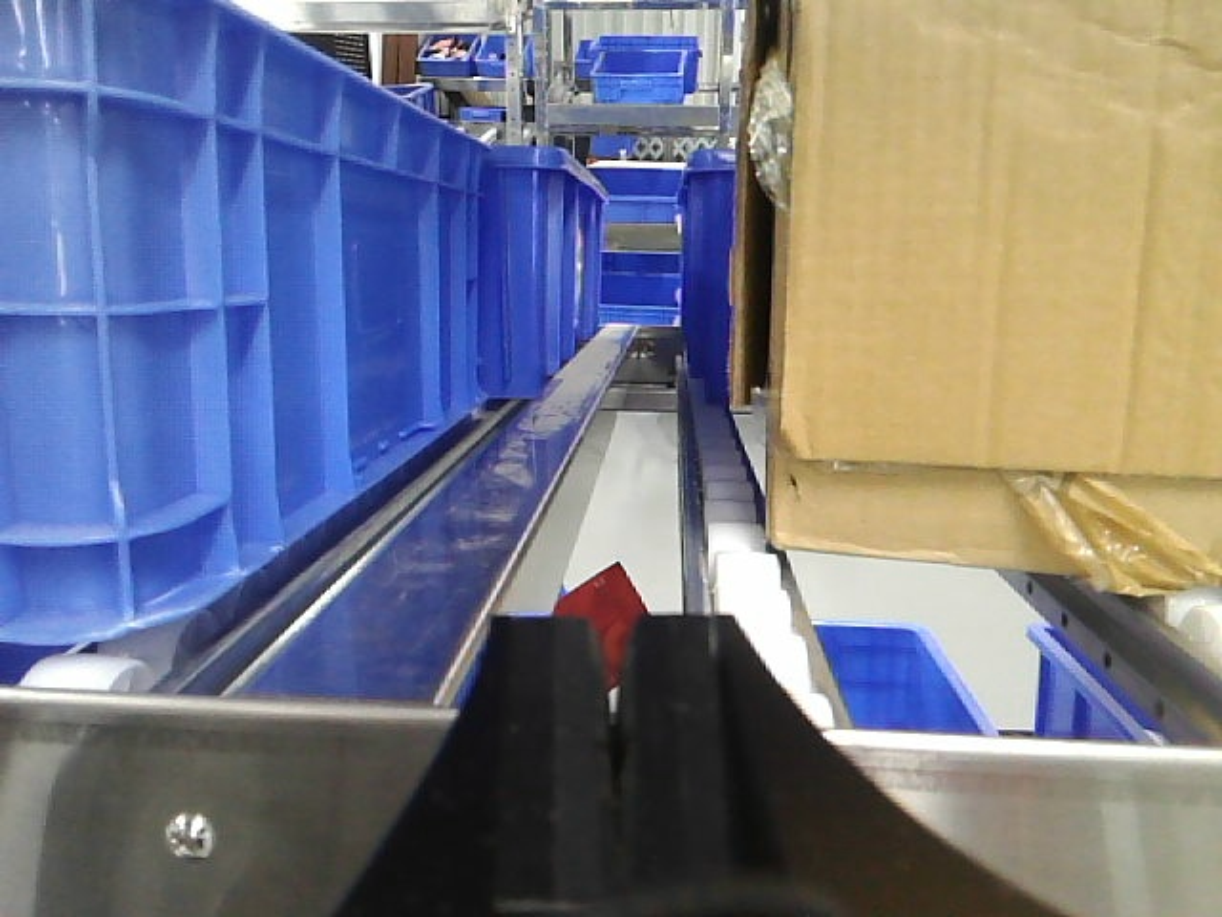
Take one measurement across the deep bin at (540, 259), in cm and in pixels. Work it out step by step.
True size ≈ 16.9 cm
Opposite edges: (533, 396), (546, 148)
Size in pixels = sqrt((546 - 533)^2 + (396 - 148)^2) = 248 px
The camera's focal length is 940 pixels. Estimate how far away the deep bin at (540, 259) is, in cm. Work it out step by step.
Depth = focal length * true size / size in pixels = 940 * 16.9 / 248 = 64.1 cm
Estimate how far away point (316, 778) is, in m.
0.190
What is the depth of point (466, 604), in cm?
29.1
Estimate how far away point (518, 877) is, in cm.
6.9
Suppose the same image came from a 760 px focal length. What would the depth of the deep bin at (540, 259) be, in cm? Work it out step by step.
Depth = focal length * true size / size in pixels = 760 * 16.9 / 248 = 51.8 cm
